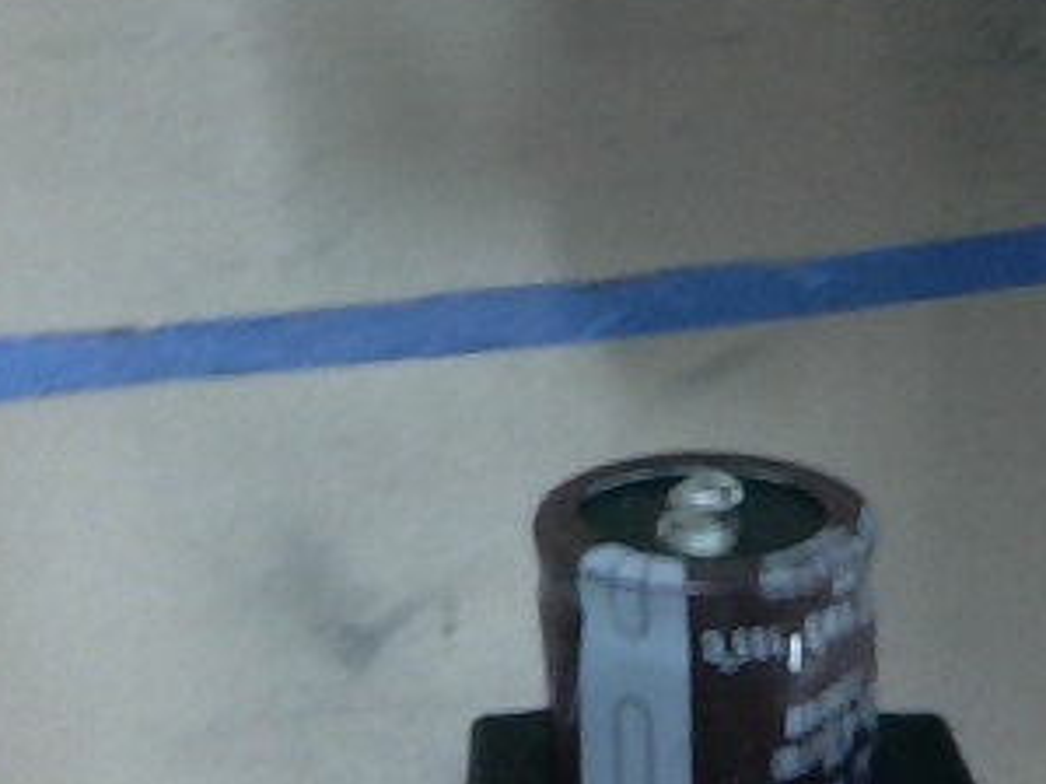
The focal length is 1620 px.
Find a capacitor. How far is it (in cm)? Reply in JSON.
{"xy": [704, 579], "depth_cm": 13.5}
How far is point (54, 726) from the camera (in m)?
0.28
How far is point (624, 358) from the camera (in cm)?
27.5
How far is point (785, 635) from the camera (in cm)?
13.6
